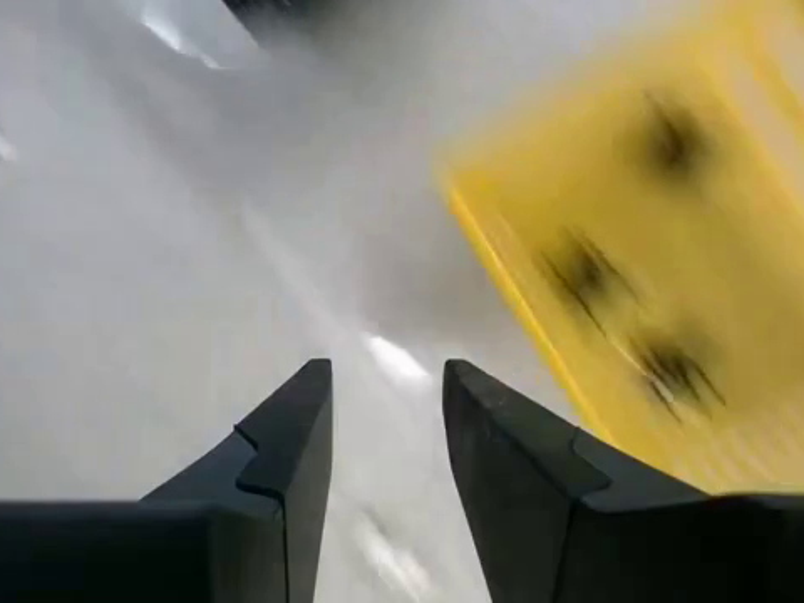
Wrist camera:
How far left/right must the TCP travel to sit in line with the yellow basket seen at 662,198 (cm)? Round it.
right by 11 cm
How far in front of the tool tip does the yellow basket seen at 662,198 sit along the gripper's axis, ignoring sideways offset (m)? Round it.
around 0.11 m
